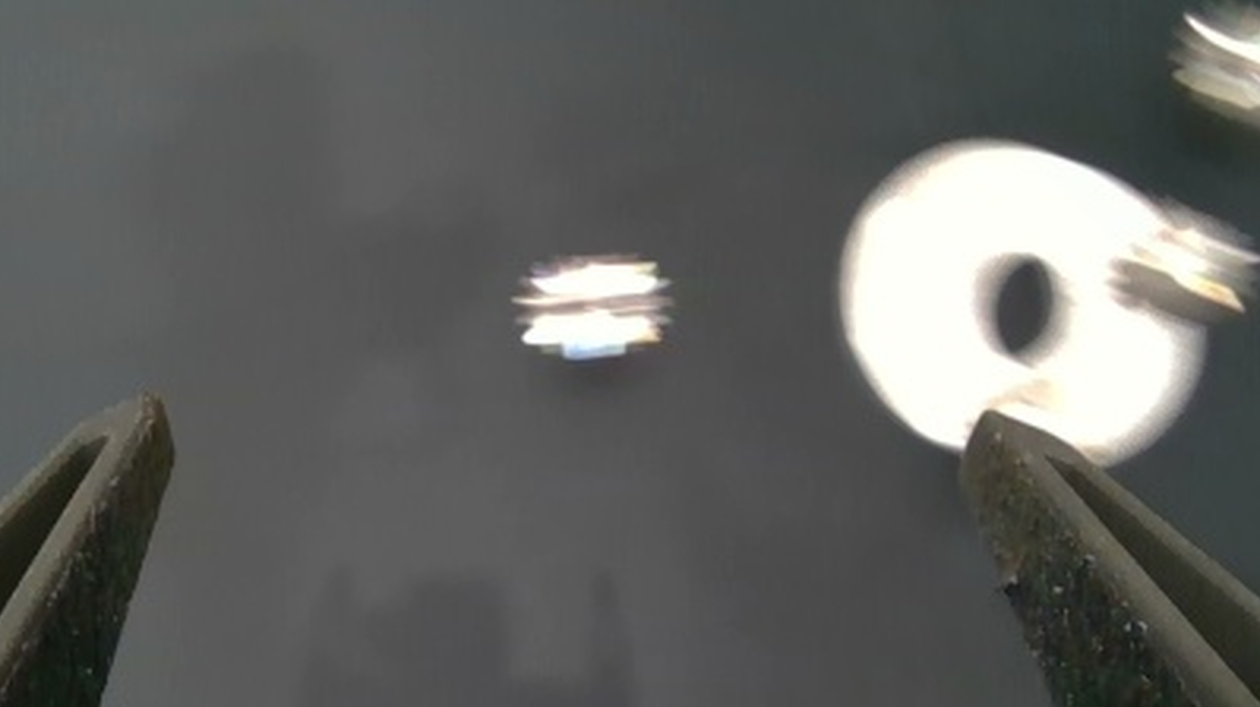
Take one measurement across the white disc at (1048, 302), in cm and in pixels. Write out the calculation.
Real span ≈ 14.2 cm
Endpoints: (840, 280), (1161, 314)
Span in pixels = √((1161 - 840)² + (314 - 280)²) = 323 px
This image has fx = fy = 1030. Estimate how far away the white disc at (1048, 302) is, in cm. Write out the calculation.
Distance = focal length · real span / span in pixels = 1030 · 14.2 / 323 = 45.3 cm
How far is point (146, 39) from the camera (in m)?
0.43
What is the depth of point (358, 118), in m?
0.43
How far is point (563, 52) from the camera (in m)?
0.44
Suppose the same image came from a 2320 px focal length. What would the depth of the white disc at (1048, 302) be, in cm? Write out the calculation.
Distance = focal length · real span / span in pixels = 2320 · 14.2 / 323 = 102.0 cm
